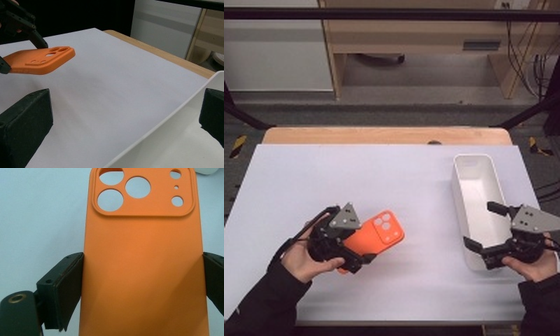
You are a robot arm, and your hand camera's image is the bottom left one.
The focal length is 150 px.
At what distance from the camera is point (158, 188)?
0.086 metres

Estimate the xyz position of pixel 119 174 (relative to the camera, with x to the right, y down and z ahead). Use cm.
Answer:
(1.4, -13.4, 26.1)

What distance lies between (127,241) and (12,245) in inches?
8.02

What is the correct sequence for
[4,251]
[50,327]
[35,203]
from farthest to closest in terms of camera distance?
[35,203] > [4,251] > [50,327]

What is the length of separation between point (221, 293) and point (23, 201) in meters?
0.290

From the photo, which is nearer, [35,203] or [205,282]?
[205,282]

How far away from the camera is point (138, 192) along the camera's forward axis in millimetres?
241

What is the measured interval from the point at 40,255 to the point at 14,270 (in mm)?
37

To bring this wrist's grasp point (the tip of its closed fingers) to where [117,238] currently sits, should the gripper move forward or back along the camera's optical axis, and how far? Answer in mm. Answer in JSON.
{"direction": "back", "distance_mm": 27}

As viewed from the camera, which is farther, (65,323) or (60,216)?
(60,216)

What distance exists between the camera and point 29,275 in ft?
0.664

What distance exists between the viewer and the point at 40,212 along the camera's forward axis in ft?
0.799

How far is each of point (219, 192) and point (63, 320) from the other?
0.277 meters

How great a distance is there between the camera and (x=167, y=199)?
0.085 metres

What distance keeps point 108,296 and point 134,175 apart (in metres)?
0.072

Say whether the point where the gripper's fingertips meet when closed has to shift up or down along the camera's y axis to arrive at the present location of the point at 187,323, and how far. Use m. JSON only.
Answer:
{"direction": "down", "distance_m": 0.030}

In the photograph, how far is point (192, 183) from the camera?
0.278ft

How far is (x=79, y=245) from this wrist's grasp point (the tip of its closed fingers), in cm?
12.1

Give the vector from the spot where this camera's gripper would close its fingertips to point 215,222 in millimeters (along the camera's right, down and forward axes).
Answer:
(128, -48, 93)

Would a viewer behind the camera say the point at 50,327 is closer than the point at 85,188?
Yes

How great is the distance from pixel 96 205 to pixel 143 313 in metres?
0.064

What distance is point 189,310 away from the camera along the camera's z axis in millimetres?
74

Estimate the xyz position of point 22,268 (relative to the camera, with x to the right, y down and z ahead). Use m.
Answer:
(-0.117, 0.021, 0.208)

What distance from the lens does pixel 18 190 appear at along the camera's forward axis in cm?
26.8

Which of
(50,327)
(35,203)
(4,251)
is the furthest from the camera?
(35,203)

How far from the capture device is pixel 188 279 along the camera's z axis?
0.077 m

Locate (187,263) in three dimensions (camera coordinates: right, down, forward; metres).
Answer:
(0.041, 0.006, 0.079)
